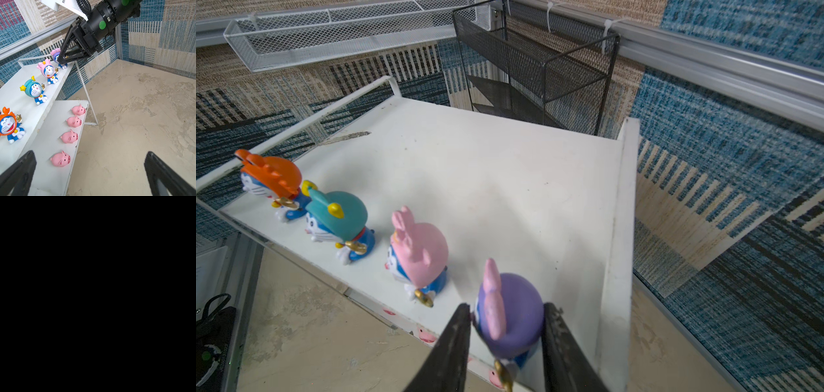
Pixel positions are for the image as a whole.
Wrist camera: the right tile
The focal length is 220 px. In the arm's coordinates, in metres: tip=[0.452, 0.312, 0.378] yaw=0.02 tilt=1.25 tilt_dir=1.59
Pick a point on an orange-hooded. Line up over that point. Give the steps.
Orange-hooded: at (269, 178)
Spot straight below the gripper: (503, 318)
Offset right in the image ≈ -0.148 m
Offset up in the image ≈ 0.077 m
Image right, in the arm's axes = (cos(yaw), sin(yaw)) = (cos(0.02), sin(0.02)) = (1.000, 0.020)
Image up, in the arm's axes = (-sin(yaw), cos(yaw)) = (-0.020, 1.000)
Move = offset right × image right + offset up × image up = -0.148 × (1.000, 0.020) + 0.077 × (-0.020, 1.000) = (-0.150, 0.074) m
Target = tip + move = (0.452, 0.312) + (-0.150, 0.074) = (0.302, 0.386) m
Distance to move = √((-0.150)² + 0.074²) = 0.167 m
Lined up before moving (within 0.02 m)? 0.167 ≥ 0.02, so no
